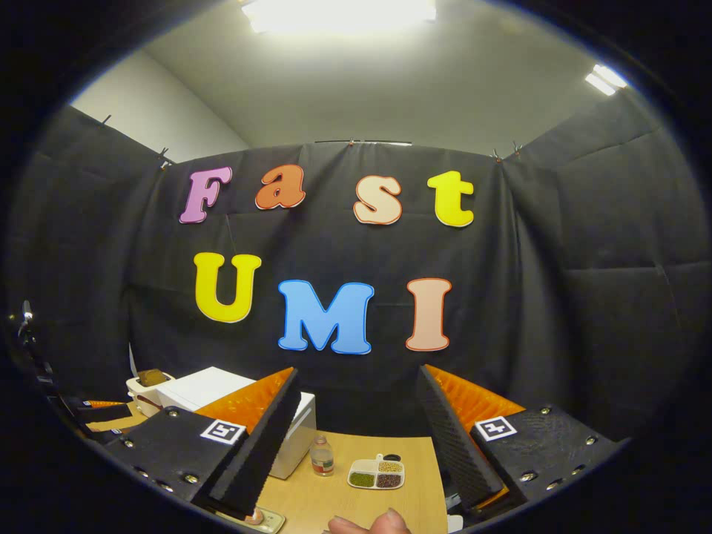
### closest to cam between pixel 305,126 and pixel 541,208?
pixel 541,208

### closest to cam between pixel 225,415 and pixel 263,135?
pixel 225,415

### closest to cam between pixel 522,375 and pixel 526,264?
pixel 522,375

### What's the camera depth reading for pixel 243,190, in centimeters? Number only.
88.5

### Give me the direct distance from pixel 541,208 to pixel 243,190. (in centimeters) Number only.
121.5

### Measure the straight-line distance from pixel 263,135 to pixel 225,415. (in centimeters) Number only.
313.3

